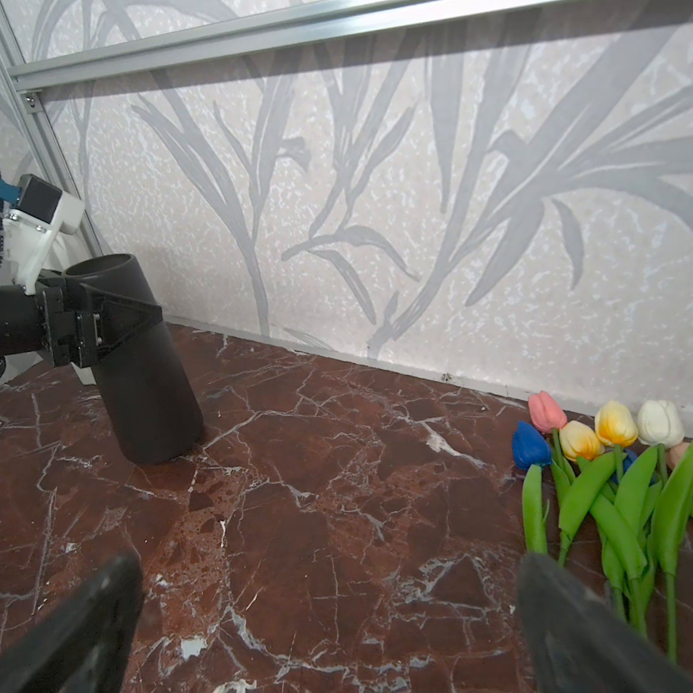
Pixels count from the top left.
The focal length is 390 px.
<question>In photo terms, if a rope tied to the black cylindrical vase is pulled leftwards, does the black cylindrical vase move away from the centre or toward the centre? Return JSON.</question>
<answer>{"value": "away from the centre"}</answer>
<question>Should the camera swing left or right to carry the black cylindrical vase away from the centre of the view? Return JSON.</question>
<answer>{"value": "right"}</answer>
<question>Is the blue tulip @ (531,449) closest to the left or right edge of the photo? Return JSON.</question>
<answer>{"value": "right"}</answer>
